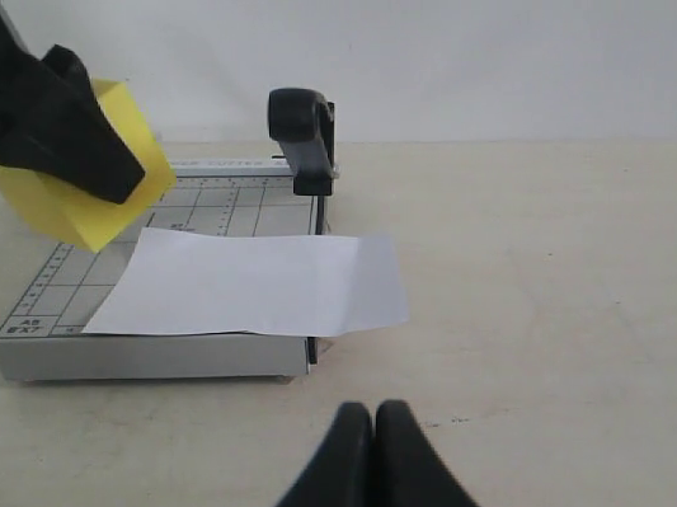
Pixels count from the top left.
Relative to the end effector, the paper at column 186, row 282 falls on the left.
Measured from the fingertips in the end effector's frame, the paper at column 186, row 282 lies 116 mm to the left, 68 mm down and 274 mm forward.
